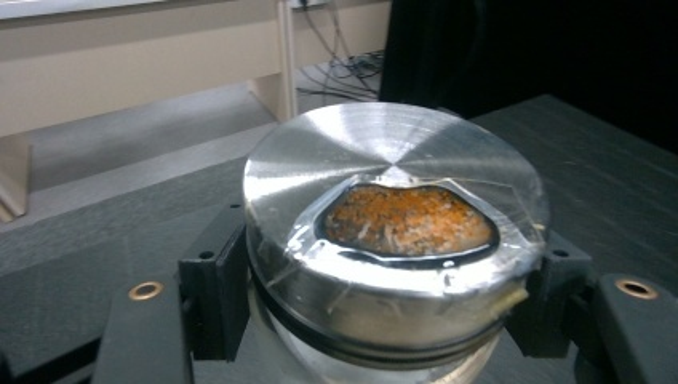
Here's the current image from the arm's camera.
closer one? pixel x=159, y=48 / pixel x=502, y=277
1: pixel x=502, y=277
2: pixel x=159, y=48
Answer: 1: pixel x=502, y=277
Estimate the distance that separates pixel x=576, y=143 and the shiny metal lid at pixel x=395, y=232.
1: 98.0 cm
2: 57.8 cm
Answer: 2: 57.8 cm
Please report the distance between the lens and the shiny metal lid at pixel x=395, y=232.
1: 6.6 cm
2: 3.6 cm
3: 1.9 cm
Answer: 1: 6.6 cm
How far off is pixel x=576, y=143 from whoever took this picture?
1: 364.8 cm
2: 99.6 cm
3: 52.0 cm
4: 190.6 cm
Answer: 3: 52.0 cm
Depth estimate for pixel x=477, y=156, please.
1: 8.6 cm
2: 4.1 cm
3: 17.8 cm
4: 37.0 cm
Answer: 1: 8.6 cm
